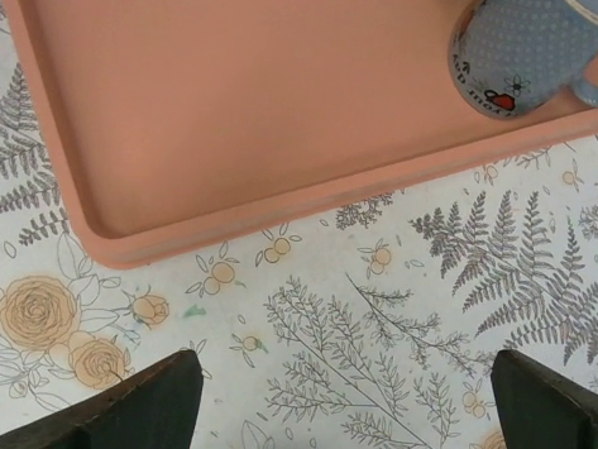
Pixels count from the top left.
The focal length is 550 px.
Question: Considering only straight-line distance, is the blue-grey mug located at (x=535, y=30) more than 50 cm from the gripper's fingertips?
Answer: No

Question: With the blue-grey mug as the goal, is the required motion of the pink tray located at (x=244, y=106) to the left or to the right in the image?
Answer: right

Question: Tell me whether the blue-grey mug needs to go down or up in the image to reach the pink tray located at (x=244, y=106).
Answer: down

